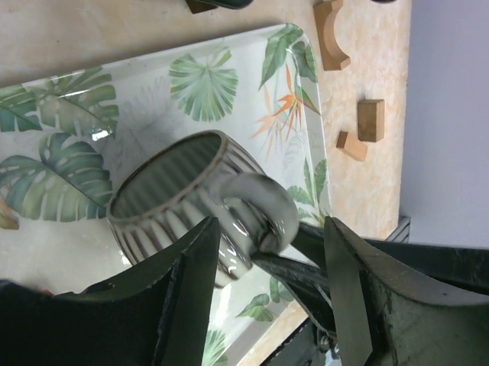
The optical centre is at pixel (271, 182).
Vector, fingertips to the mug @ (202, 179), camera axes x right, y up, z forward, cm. (-3.6, 2.1, 2.1)
